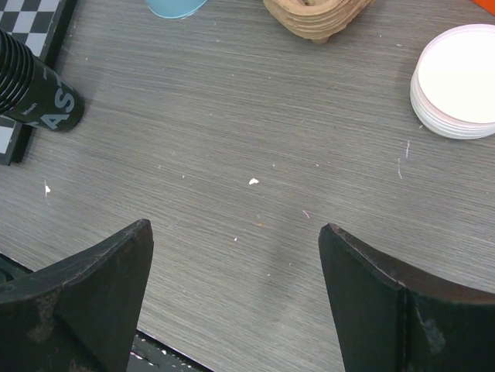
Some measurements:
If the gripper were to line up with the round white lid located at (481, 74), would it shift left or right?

Right

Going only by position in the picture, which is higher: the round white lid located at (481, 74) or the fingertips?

The round white lid located at (481, 74)

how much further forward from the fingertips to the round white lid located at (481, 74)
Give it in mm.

About 164 millimeters

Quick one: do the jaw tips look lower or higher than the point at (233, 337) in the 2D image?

Higher

